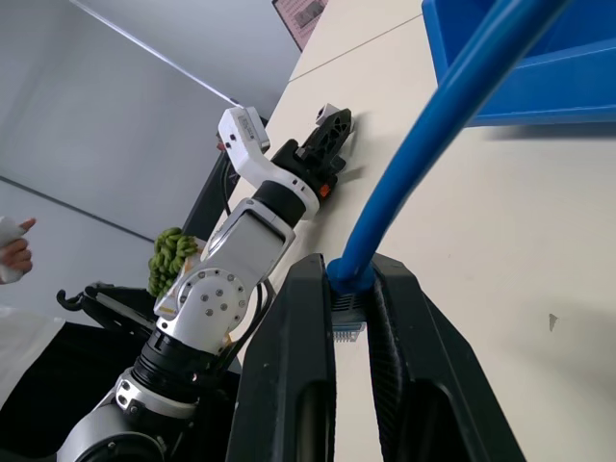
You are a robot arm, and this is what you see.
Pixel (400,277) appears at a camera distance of 78mm.
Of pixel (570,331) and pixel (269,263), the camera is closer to pixel (570,331).
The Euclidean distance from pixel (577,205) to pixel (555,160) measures 30mm.
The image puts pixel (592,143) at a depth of 175mm.
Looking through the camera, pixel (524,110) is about 173mm away.
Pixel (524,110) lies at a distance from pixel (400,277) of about 141mm.
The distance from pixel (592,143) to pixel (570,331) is 90mm.
